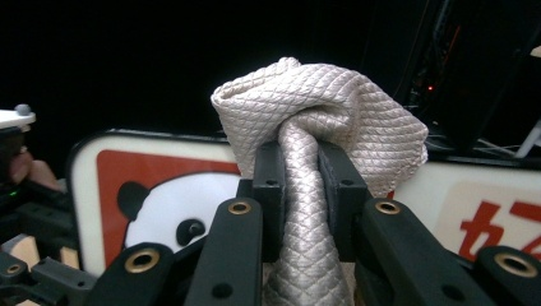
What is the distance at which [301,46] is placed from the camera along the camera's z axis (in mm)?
1530

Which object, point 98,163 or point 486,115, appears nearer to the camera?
point 98,163

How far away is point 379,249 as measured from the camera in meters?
0.061

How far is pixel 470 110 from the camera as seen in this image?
1.506 meters

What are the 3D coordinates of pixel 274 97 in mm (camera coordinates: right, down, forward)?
(2, -17, 87)

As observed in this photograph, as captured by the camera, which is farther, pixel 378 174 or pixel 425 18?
pixel 425 18

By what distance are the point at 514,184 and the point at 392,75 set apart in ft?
4.529

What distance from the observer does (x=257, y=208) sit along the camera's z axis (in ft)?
0.233

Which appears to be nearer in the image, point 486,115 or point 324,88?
point 324,88

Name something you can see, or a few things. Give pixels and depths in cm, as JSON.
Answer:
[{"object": "quilted cloth", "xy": [319, 121], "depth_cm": 9.2}]

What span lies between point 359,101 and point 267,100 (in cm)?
3.0

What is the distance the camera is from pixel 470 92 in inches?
60.25

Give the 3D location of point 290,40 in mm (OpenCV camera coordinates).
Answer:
(109, -605, 1489)

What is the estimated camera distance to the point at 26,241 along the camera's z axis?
0.409 metres

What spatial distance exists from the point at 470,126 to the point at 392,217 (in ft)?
5.805

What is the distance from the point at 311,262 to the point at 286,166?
3.2 centimetres

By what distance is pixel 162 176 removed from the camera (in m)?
0.128

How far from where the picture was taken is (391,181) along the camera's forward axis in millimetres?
103
